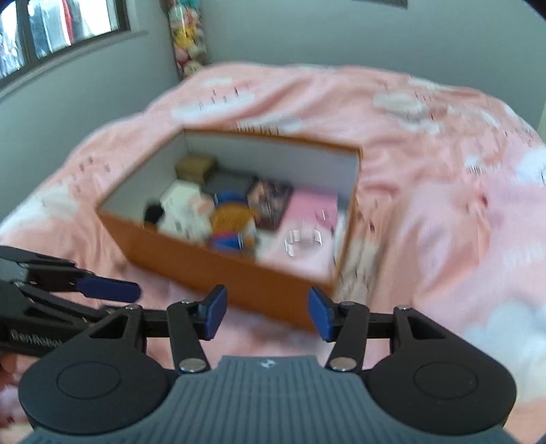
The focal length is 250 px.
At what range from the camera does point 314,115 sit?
506mm

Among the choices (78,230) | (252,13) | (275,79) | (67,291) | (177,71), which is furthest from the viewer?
(177,71)

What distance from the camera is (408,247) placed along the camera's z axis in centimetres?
23.9

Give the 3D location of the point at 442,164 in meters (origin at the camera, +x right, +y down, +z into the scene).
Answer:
(0.368, -0.145, 0.450)

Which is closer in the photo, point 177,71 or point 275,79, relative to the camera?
point 275,79

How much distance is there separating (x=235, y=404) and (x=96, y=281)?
0.182m

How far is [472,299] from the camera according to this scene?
0.162 metres

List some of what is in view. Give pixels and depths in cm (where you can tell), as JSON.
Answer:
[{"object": "bear plush", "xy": [232, 218], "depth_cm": 31.2}, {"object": "window", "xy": [61, 30]}, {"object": "pink wallet", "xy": [312, 204], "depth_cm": 37.6}, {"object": "metal ring", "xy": [302, 240]}]

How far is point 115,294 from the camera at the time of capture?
0.593 ft

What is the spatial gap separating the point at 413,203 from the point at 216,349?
28.2cm

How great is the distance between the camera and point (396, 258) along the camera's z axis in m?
0.239

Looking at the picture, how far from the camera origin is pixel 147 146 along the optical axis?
0.493m

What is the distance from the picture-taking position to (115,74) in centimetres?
114.8

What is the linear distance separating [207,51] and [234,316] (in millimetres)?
2062

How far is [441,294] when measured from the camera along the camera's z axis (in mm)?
199

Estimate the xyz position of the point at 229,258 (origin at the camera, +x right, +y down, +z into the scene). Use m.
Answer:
(-0.036, 0.023, 0.214)

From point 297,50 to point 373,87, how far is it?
1326 millimetres

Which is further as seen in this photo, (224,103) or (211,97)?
(211,97)
